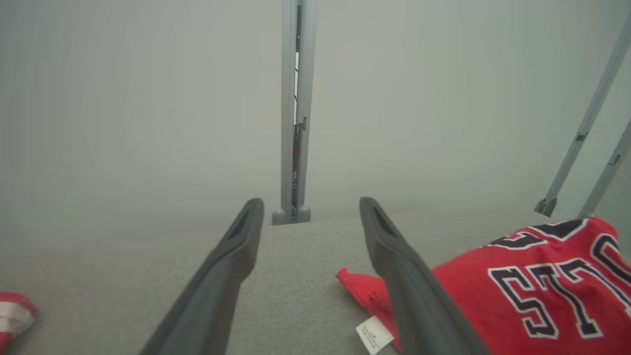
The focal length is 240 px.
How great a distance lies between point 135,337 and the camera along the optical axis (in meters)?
0.213

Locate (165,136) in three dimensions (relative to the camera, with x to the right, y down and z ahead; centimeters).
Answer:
(-33.8, -11.6, 53.8)

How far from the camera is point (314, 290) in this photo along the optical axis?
0.276 m

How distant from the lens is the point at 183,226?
2.099 ft

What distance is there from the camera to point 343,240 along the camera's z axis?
1.230 feet

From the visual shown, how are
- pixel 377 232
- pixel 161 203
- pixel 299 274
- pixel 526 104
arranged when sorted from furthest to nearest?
pixel 526 104
pixel 161 203
pixel 299 274
pixel 377 232

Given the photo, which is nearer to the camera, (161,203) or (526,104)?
(161,203)

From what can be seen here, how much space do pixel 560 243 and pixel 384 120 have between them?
0.517m

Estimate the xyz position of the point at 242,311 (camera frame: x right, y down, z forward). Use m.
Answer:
(-0.075, 0.127, 0.246)

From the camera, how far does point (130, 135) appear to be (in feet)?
1.703

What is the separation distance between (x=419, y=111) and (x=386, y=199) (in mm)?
281

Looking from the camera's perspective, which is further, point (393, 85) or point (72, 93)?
point (393, 85)

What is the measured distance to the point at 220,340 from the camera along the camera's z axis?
64 mm

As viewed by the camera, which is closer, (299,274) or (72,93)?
(299,274)

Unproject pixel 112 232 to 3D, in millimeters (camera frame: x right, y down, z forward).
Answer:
(-521, 116, 600)

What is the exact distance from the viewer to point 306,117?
0.610 meters

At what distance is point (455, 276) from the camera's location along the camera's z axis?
0.670ft

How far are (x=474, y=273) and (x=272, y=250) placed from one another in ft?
0.806

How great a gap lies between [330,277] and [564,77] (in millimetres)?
977

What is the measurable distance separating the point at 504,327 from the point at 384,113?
22.18 inches

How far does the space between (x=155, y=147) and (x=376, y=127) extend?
1.807ft

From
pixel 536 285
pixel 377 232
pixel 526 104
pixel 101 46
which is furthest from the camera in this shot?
pixel 526 104

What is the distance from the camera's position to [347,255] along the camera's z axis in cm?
33.9
